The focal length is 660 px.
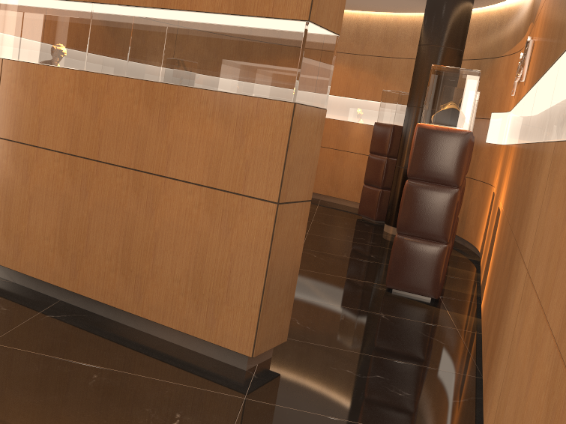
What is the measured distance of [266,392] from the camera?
337 cm

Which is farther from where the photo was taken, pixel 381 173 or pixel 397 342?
pixel 381 173

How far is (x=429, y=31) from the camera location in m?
8.92

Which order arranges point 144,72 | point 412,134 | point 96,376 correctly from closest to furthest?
point 96,376
point 144,72
point 412,134

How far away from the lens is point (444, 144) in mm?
5652

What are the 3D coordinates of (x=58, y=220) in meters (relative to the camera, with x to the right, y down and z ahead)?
(-1.39, 0.05, 4.08)

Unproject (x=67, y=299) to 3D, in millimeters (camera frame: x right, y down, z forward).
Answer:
(-1364, 552, 4157)

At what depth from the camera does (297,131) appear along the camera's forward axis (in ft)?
11.1

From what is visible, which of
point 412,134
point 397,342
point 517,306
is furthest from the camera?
point 412,134

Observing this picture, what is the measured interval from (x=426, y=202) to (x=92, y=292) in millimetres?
3004

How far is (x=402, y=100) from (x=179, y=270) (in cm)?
696

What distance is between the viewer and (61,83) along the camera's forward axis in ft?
13.2

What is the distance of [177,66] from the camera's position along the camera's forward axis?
3.63m

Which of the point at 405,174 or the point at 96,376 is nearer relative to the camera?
the point at 96,376

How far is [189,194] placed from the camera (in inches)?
143

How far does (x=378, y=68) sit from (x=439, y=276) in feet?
20.3

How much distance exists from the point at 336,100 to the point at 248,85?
8.37 metres

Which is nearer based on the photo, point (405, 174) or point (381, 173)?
point (405, 174)

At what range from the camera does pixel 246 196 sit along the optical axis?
11.4 ft

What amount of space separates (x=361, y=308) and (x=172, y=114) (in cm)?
238

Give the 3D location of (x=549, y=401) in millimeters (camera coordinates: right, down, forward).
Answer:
(630, 450, 1617)

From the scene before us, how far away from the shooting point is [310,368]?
3.80 meters

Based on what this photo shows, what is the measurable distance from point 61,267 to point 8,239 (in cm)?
49
